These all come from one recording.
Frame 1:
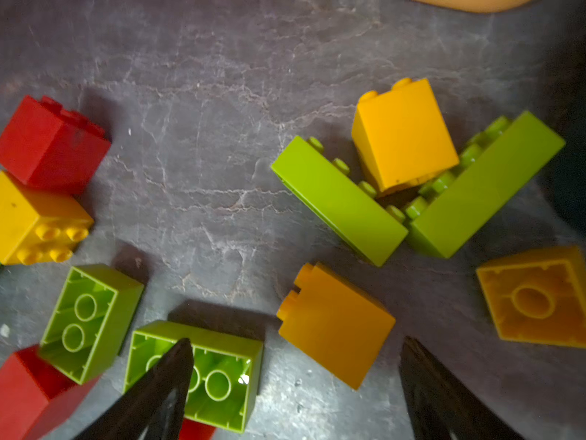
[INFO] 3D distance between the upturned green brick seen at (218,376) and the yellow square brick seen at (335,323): 6.7 cm.
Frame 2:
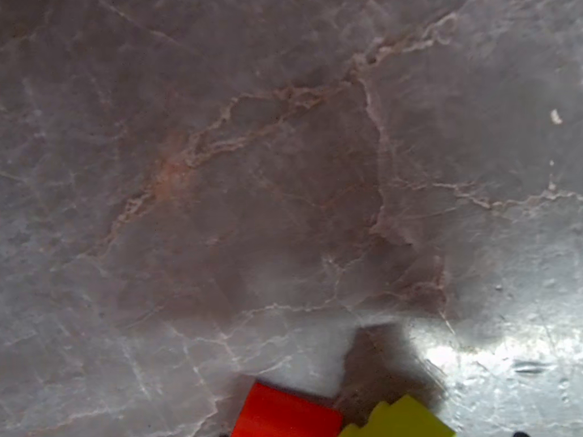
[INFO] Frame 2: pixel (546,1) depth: 8.5 cm.
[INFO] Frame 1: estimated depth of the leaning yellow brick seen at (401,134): 10.7 cm.
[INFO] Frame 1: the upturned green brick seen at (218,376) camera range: 12.5 cm.
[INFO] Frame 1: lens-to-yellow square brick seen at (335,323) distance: 10.5 cm.
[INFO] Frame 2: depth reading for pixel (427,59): 9.5 cm.
